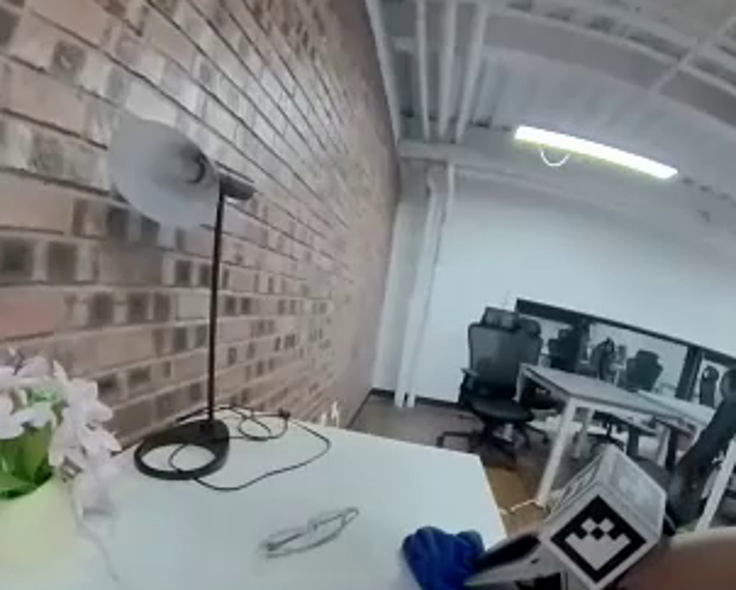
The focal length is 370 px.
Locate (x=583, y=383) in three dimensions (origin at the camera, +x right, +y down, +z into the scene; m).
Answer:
(1.589, 0.574, 2.436)

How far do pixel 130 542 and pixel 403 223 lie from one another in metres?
3.861

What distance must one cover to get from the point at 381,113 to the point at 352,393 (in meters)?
1.954

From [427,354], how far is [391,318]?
545mm

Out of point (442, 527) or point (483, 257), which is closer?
point (442, 527)

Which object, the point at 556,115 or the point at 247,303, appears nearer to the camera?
the point at 247,303

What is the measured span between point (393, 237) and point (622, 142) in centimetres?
233.4

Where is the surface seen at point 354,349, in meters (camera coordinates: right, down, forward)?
(-0.095, 0.390, 2.646)

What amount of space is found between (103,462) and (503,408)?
2735mm

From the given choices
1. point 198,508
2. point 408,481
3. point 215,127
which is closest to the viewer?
point 198,508

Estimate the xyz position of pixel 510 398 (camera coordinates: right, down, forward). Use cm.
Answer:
(119.4, 81.2, 285.6)

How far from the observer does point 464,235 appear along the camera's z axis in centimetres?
378.0

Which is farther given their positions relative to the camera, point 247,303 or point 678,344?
point 678,344

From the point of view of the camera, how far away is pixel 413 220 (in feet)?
12.953

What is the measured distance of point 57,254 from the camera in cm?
38.0

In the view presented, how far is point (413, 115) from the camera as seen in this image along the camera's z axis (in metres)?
3.308

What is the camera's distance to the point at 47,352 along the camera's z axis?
14.28 inches

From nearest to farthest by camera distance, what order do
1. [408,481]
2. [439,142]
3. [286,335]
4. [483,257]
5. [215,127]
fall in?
[408,481] < [215,127] < [286,335] < [439,142] < [483,257]

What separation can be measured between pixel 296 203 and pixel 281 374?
0.555 m

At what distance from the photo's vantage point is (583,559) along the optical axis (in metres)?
0.189

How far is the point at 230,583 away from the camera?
25.6 centimetres

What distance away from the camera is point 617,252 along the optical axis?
3505 mm

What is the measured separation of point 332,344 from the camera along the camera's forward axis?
1.907 m
